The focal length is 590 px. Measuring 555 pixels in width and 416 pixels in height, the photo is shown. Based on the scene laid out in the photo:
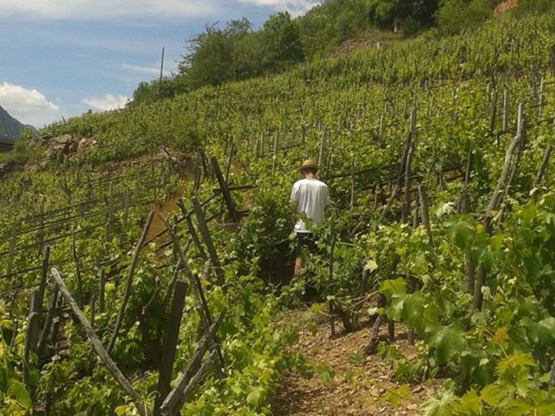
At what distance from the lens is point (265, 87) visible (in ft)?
114

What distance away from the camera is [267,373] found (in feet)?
10.6

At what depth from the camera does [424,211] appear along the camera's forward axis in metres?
3.34

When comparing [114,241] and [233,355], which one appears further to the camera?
[114,241]

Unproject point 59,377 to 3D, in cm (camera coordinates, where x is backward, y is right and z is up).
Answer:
(-393, -146, -114)

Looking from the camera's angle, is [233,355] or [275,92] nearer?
[233,355]

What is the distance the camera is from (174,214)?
7.78m

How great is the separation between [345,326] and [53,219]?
13578mm

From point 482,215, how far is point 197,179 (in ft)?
21.2

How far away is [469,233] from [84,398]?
8.70 ft

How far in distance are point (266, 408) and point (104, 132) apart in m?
31.8

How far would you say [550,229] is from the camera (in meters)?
2.26

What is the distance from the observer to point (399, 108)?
18.1 m

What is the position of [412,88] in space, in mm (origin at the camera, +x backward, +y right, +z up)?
(-22736, 5221, 4616)

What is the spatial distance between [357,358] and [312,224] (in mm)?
1744

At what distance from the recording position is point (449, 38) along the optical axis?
3262cm

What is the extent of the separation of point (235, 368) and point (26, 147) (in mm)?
36200

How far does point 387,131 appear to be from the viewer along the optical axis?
10919 mm

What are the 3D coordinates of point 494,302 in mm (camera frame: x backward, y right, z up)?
(-2731, 1005, -439)

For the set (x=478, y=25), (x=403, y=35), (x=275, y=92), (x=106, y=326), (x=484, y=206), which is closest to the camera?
(x=106, y=326)

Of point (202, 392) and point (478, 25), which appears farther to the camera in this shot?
point (478, 25)

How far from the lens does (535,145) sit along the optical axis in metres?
5.27

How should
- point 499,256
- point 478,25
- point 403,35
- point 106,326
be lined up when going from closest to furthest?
point 499,256 < point 106,326 < point 478,25 < point 403,35
